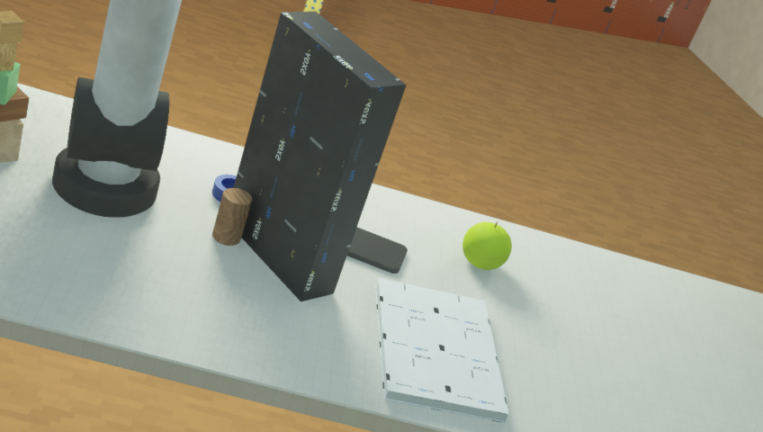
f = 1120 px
How far does the camera sit from the cylinder at (231, 216)? Answer in a sentence.
Answer: From where the picture was taken, the cylinder at (231, 216) is about 1.46 meters away.
please estimate depth for the box at (313, 150)
Answer in a sentence.
Answer: The camera depth at the box at (313, 150) is 1.36 meters.
How far would I have to move to get from the book at (438, 351) to the box at (313, 150) in a straight line? Answer in a sentence.
Answer: A straight line from the book at (438, 351) to the box at (313, 150) would be 0.30 meters long.
Depth to the point at (149, 413), please. Answer in a sentence.
Answer: The camera is separated from the point at (149, 413) by 2.23 meters.
Please tell me the depth of the book at (438, 351) as seen from the camera. Answer in a sentence.
Answer: Along the camera's viewing axis, the book at (438, 351) is 1.40 meters out.
What depth does the camera see the point at (139, 117) at? Answer in a sentence.
Answer: In camera coordinates, the point at (139, 117) has a depth of 1.41 meters.
Work out how far the point at (446, 391) is from the camera's viewpoint. Answer in a sentence.
Answer: Measured from the camera, the point at (446, 391) is 1.34 meters away.
Can you tell how far the point at (220, 315) is from the camera? Answer in a sentence.
Answer: The point at (220, 315) sits 1.36 meters from the camera.
